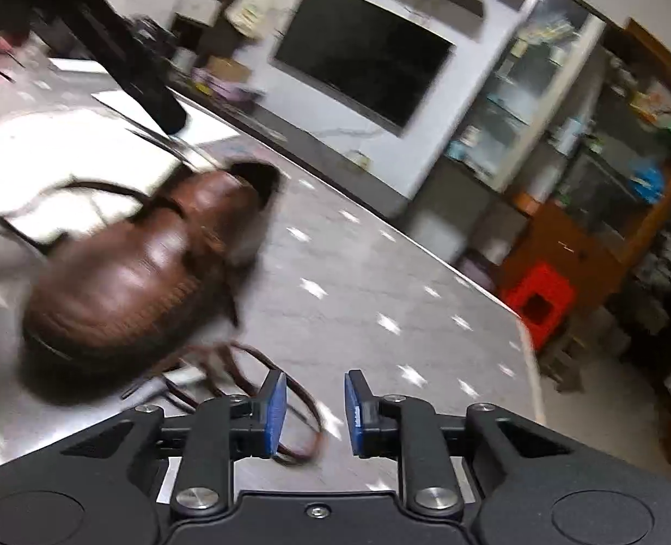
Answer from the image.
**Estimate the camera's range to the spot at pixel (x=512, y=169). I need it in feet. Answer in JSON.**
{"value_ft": 6.0}

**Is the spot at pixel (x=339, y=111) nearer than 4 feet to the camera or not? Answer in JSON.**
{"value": false}

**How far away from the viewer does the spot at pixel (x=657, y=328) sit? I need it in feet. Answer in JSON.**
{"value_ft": 6.3}

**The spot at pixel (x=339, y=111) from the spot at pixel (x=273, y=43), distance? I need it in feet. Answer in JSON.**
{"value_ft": 2.2}

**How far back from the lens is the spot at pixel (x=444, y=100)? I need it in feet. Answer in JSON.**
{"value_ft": 7.0}

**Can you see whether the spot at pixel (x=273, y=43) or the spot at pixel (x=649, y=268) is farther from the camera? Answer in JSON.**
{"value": "spot at pixel (x=273, y=43)"}

